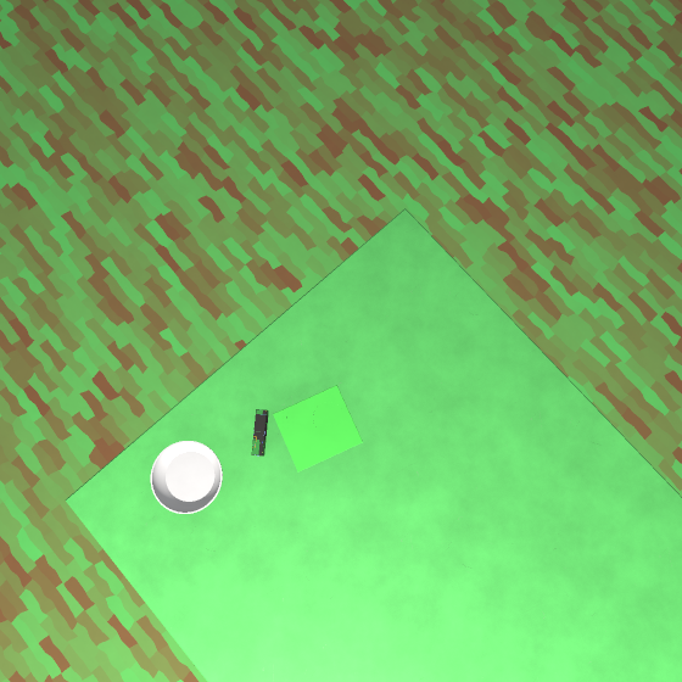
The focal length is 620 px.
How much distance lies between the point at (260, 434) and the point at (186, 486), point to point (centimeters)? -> 13.9
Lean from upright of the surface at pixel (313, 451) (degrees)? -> 90
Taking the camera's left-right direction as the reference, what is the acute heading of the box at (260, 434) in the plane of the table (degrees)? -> 86
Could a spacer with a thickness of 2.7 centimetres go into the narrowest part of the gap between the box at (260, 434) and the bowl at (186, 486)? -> Yes.
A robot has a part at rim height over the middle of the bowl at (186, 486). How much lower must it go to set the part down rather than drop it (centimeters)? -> 2.3
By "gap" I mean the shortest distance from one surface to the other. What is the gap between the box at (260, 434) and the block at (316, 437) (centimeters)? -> 1.4
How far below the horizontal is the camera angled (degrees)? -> 80
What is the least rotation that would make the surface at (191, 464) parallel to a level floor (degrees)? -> 0
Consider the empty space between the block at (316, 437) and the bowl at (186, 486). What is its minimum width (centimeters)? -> 10.4
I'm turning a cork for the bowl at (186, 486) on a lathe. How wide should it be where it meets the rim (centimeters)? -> 10.3
